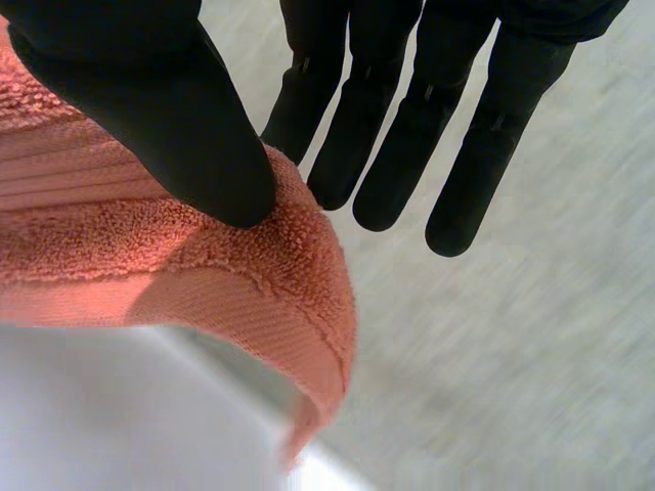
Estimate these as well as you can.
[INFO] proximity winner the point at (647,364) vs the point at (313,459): the point at (647,364)
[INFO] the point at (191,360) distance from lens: 610 mm
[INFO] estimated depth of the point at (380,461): 537 mm
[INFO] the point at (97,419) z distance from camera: 429 mm
